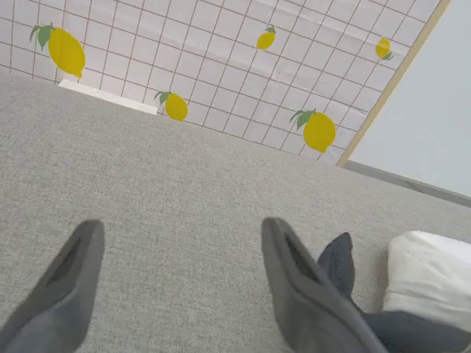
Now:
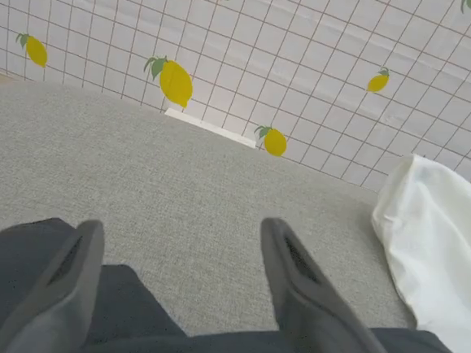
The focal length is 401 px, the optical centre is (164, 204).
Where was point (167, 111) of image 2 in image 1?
[62, 82]
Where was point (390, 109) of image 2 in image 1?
[280, 65]
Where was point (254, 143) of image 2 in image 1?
[155, 110]
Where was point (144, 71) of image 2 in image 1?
[30, 41]
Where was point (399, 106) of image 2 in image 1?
[288, 62]
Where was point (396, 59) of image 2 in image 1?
[280, 15]
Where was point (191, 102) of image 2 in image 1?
[86, 72]
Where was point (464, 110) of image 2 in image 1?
[346, 61]
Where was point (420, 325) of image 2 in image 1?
hidden
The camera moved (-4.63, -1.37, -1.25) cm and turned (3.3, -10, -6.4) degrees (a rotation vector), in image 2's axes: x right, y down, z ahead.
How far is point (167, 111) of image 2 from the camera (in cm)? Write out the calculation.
In image 1: (62, 82)
Lens distortion: small
Corrected for the turn = (62, 82) rotated by (-3.3, 10, 6.4) degrees = (147, 103)
Shift in x = 147 - 167 = -20 px
Pixels from centre = 147 - 164 = -17 px
Depth = (focal length * move right - pixels from centre * move ahead) / shift = (401 * (-4.63) - (-17) * (-1.25)) / (-20) = (-1856.63 - 21.25) / (-20) = -1877.88 / (-20) = 93.9 cm
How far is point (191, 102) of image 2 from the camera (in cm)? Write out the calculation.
In image 1: (86, 72)
Lens distortion: small
Corrected for the turn = (86, 72) rotated by (-3.3, 10, 6.4) degrees = (171, 95)
Shift in x = 171 - 191 = -20 px
Pixels from centre = 171 - 164 = 7 px
Depth = (focal length * move right - pixels from centre * move ahead) / shift = (401 * (-4.63) - 7 * (-1.25)) / (-20) = (-1856.63 - (-8.75)) / (-20) = -1847.88 / (-20) = 92.4 cm
